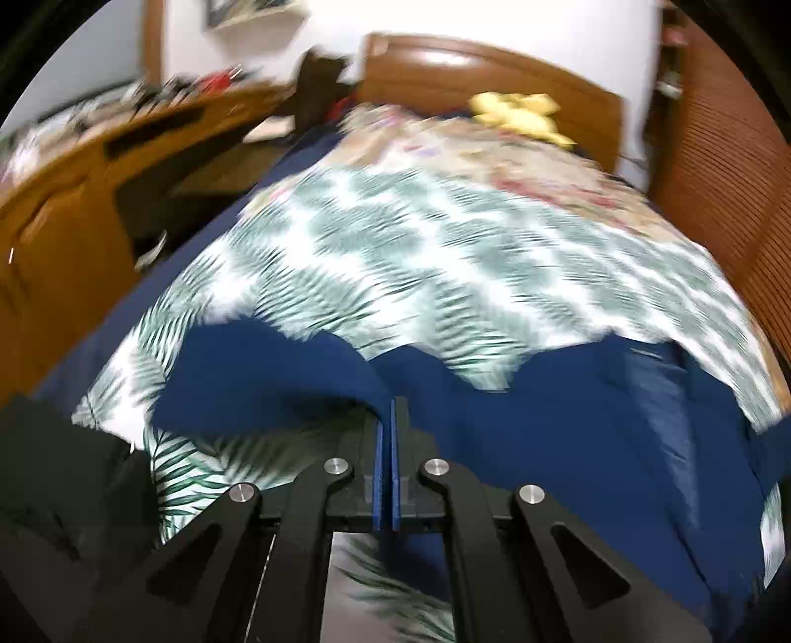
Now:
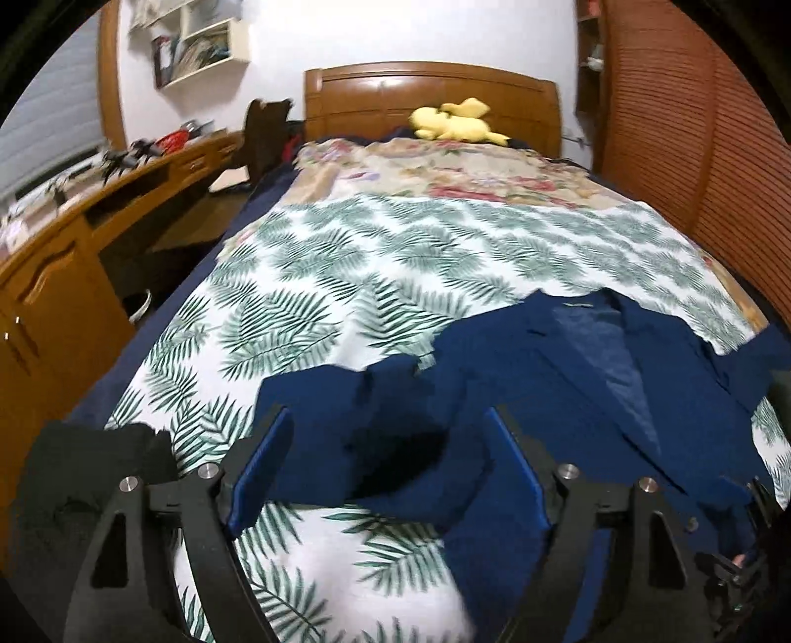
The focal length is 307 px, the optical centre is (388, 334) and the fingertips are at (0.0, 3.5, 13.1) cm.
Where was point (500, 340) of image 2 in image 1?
[578, 388]
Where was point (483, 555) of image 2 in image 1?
out of view
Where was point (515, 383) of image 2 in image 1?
[584, 443]
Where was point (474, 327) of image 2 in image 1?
[554, 365]
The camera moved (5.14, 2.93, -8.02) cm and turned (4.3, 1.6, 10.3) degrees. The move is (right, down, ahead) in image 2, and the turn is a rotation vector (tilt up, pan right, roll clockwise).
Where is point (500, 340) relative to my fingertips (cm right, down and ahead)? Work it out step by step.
In image 1: (578, 388)
Lens distortion: too large to triangulate
Depth by eye ~ 32.0 cm
Right of the camera ~ 12.3 cm
Down from the camera ~ 0.6 cm
Offset = (right, down, depth) - fingertips = (12.3, 0.6, 32.0) - (0.0, 3.5, 13.1) = (12.3, -2.9, 18.9) cm
Between the fingers? no
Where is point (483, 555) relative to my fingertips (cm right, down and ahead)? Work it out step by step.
In image 1: out of view, so can't triangulate
Depth by eye ~ 15.7 cm
Right of the camera ~ 6.3 cm
Down from the camera ~ 14.6 cm
Offset = (right, down, depth) - fingertips = (6.3, 14.6, 15.7) - (0.0, 3.5, 13.1) = (6.3, 11.1, 2.6) cm
Between the fingers? no
